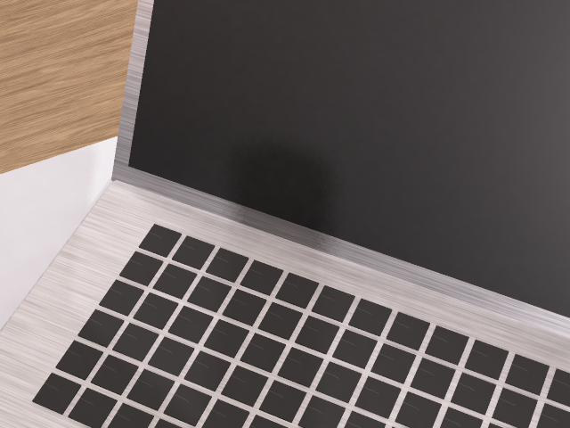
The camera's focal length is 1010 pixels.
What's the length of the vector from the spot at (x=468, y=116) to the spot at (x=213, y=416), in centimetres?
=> 17.6 cm
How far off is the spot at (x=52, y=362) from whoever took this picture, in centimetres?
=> 46.6 cm
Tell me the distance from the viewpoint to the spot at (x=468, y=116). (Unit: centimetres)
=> 45.5 cm
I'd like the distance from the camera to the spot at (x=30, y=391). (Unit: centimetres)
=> 45.7 cm
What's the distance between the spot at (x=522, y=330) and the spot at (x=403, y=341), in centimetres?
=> 5.6 cm
